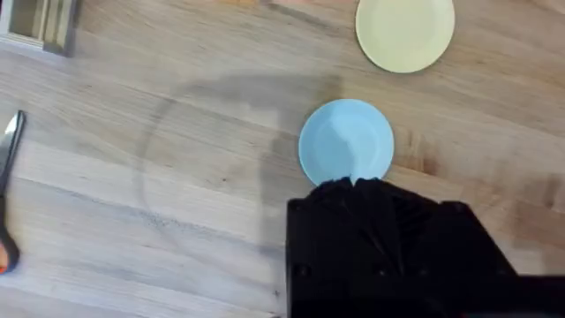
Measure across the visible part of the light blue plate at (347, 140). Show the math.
True size ≈ 11.6 cm
Edge pixels: (297, 145), (393, 135)
Apparent size = √((393 − 297)² + (145 − 135)²) = 97 px
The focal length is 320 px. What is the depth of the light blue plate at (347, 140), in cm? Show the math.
Depth = focal length × true size ÷ apparent size = 320 × 11.6 ÷ 97 = 38.3 cm
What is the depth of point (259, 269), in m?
0.41
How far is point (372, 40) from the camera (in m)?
0.37
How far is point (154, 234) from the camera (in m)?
0.40
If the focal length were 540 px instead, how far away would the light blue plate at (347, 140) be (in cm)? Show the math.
Depth = focal length × true size ÷ apparent size = 540 × 11.6 ÷ 97 = 64.6 cm
